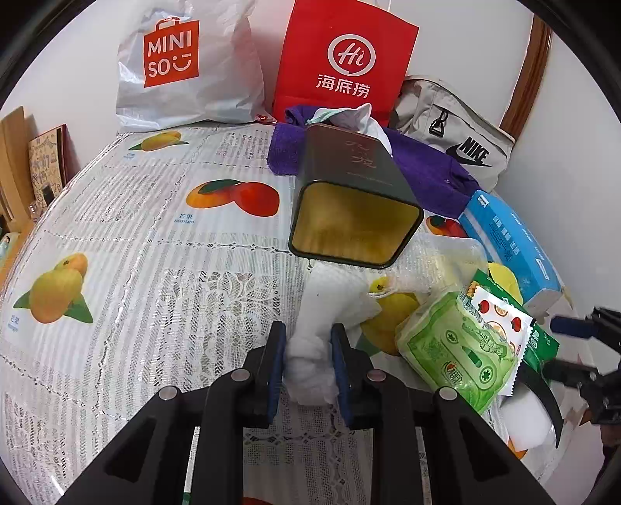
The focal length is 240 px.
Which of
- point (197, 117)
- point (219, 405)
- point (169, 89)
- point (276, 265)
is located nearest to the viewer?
point (219, 405)

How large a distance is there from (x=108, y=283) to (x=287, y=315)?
123mm

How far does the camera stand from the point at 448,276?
0.158 metres

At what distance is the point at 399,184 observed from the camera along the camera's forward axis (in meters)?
0.144

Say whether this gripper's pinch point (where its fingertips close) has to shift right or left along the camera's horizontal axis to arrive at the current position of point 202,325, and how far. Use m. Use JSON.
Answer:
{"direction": "left", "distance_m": 0.057}

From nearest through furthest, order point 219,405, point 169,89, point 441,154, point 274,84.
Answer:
point 219,405 < point 169,89 < point 274,84 < point 441,154

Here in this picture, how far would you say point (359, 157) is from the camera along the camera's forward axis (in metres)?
0.156

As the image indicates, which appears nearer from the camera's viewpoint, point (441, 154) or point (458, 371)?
point (458, 371)

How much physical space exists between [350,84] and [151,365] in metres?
0.467

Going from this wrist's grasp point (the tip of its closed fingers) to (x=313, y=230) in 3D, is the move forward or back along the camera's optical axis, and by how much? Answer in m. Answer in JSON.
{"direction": "forward", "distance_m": 0.023}

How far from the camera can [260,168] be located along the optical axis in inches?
9.37

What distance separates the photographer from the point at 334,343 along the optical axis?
0.105 metres

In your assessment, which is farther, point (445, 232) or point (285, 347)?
point (445, 232)

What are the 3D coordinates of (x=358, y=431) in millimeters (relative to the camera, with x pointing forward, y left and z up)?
(100, -27, -83)

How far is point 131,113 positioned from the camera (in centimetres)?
23.8

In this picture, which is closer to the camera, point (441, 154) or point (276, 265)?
point (276, 265)

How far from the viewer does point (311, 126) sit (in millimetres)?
192

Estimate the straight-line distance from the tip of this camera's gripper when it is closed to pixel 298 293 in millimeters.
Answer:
28

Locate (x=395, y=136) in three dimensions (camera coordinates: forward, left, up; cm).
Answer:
(37.9, -16.8, 25.2)

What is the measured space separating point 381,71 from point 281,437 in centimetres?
50.4

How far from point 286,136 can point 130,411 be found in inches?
9.92

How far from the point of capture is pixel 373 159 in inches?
6.31

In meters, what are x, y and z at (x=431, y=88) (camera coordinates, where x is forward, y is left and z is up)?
(0.322, -0.248, 0.361)

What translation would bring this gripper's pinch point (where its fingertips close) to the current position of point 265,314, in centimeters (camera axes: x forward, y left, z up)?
(0.5, 2.4, 0.9)

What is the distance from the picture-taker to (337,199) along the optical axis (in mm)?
133

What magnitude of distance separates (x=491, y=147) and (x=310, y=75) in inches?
17.00

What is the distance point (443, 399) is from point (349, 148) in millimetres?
171
